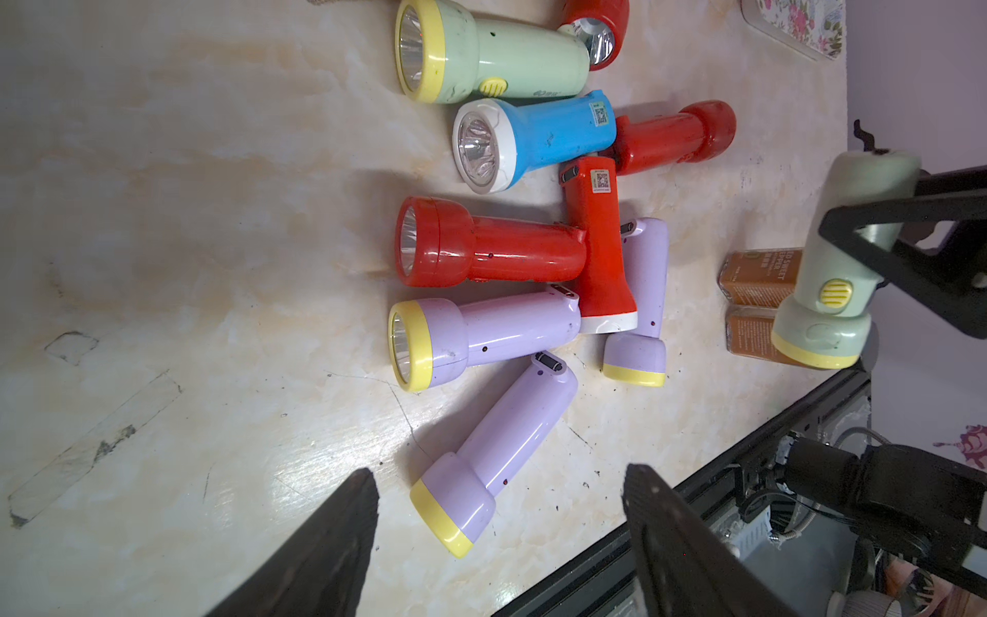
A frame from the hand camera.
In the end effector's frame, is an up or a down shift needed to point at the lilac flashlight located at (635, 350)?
Down
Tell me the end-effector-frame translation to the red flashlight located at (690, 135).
Right: 0.155 m, up: 0.071 m, forward: 0.239 m
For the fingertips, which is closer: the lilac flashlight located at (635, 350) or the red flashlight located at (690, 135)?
The lilac flashlight
